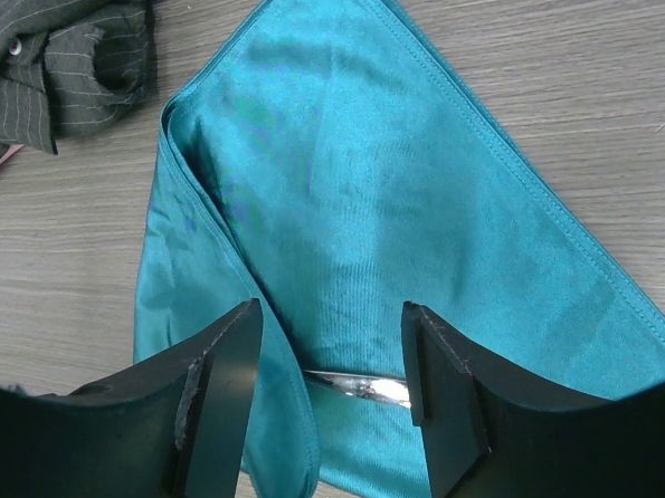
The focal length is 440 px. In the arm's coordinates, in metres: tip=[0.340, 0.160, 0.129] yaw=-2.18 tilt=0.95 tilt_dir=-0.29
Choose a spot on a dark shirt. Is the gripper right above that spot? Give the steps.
Dark shirt: pixel (64, 58)
Where the gripper would land: (413, 296)
Offset right in the picture ≈ -0.209 m
Offset up in the picture ≈ 0.148 m
Picture right, in the arm's axes = (cos(yaw), sin(yaw)) = (cos(-2.18), sin(-2.18)) = (-0.572, -0.820)
Picture up, in the arm's axes = (-sin(yaw), cos(yaw)) = (0.820, -0.572)
Move = offset right × picture right + offset up × picture up = -0.209 × (-0.572, -0.820) + 0.148 × (0.820, -0.572) = (0.241, 0.087) m
Target = tip + move = (0.340, 0.160) + (0.241, 0.087) = (0.581, 0.247) m
Length of the move = √(0.241² + 0.087²) = 0.256 m
Lined up (within 0.02 m)? 0.256 ≥ 0.02, so no
